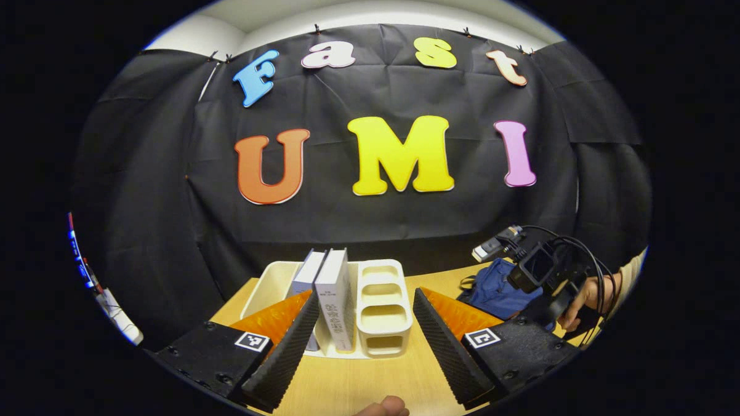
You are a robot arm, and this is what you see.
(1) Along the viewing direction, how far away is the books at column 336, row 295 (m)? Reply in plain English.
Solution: 0.264 m from the camera.
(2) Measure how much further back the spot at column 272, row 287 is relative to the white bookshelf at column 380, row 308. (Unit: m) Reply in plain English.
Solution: That's about 0.077 m.
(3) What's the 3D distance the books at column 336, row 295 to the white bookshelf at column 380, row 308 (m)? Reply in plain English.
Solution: approx 0.114 m
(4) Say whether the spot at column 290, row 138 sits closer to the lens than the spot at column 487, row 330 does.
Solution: no
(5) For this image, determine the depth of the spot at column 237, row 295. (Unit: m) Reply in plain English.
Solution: 0.471 m, roughly.
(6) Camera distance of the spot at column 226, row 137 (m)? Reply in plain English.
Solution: I'd say 0.569 m.
